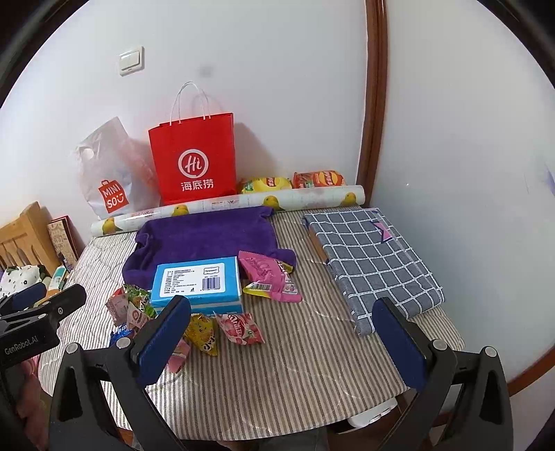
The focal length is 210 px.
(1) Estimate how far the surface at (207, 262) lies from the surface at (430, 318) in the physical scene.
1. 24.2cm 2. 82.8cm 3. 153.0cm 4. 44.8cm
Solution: 4. 44.8cm
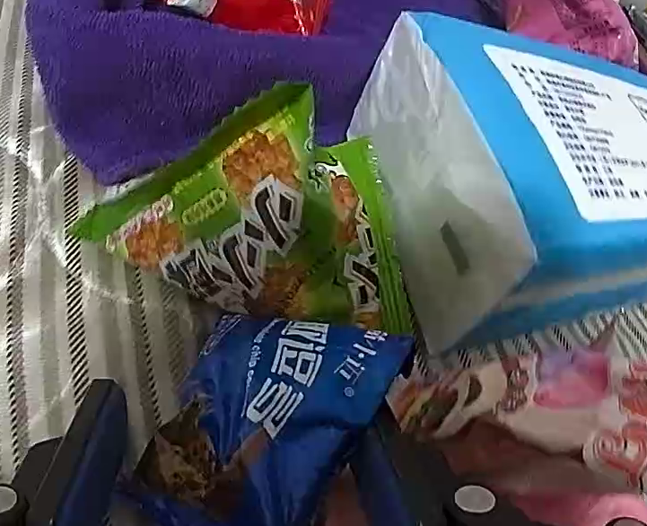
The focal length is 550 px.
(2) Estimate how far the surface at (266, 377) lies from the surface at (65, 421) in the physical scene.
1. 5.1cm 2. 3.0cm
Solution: 1. 5.1cm
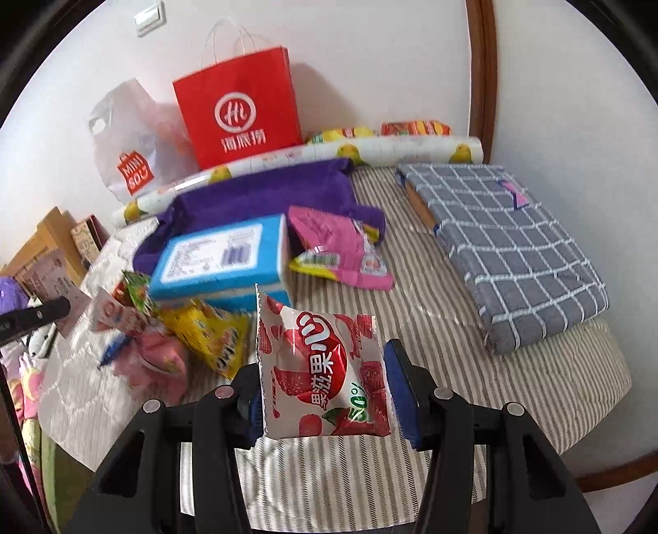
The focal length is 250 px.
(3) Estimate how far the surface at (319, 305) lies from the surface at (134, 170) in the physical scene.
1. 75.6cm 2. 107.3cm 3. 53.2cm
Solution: 3. 53.2cm
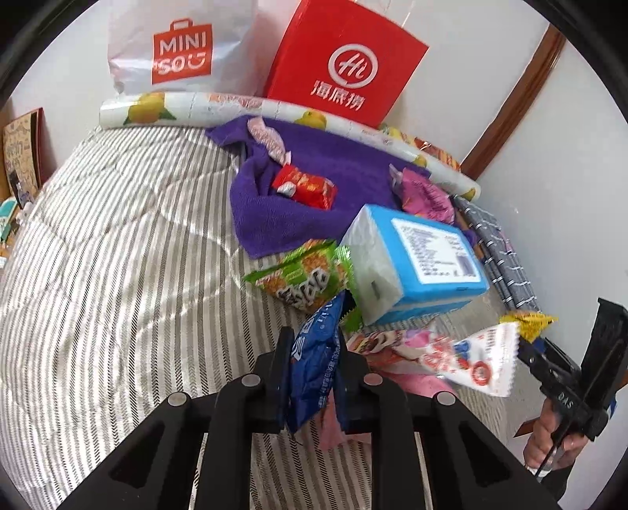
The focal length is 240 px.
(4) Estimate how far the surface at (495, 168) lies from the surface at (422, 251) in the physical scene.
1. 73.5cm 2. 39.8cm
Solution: 1. 73.5cm
